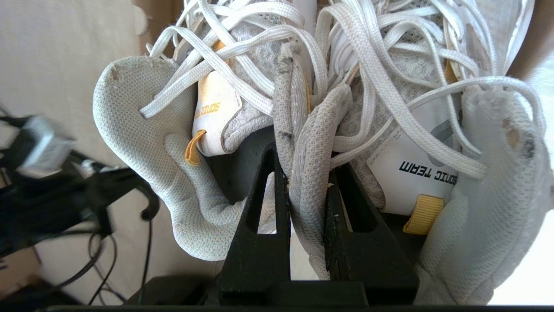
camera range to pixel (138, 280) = 83 cm
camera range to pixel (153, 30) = 41 cm
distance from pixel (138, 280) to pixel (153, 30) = 73 cm
